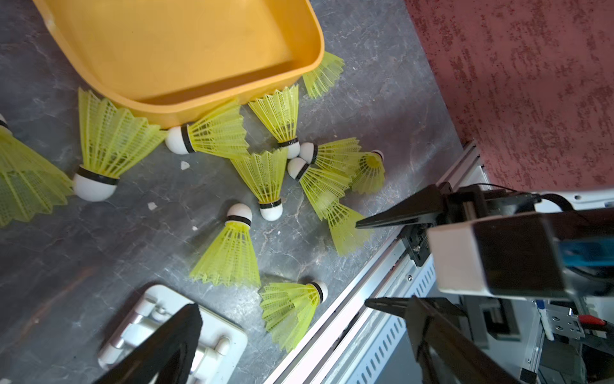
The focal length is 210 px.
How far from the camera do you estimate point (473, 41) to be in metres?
0.509

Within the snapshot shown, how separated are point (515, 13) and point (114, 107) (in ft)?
2.319

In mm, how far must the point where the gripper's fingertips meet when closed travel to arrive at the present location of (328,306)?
224

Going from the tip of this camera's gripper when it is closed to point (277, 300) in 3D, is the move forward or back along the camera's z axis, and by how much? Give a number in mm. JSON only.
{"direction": "forward", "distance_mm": 148}

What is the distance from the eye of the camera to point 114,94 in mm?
155

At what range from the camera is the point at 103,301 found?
0.184 metres

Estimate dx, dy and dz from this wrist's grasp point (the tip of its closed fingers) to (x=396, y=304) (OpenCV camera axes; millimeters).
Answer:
(80, 42, 93)

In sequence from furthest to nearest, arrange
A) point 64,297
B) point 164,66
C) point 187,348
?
point 164,66 → point 64,297 → point 187,348

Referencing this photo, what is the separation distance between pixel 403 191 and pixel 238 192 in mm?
308

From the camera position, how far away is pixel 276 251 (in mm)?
268

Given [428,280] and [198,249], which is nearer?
[198,249]

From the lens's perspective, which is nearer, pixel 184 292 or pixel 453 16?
pixel 184 292

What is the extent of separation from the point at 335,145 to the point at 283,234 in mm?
130

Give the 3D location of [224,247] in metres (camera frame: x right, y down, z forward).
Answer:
(-0.075, 0.050, 0.202)

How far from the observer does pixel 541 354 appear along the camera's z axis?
1.967ft

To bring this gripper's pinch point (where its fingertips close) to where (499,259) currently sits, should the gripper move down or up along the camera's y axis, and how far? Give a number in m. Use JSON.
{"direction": "up", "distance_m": 0.020}

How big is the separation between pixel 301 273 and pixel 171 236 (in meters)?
0.156

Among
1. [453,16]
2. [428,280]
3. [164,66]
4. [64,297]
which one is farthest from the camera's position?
[453,16]

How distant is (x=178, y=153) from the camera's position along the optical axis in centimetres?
22.1

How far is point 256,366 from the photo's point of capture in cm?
23.7

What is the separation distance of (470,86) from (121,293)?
30.14 inches

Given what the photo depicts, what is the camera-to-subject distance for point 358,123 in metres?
0.376

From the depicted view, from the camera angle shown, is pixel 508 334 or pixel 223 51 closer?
pixel 508 334

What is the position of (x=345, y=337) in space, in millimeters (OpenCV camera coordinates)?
(58, 191, 300)

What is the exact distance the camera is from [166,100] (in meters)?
0.227

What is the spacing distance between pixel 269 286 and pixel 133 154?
0.582 feet

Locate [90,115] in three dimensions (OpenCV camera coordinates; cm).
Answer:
(-16.0, -5.3, 16.2)
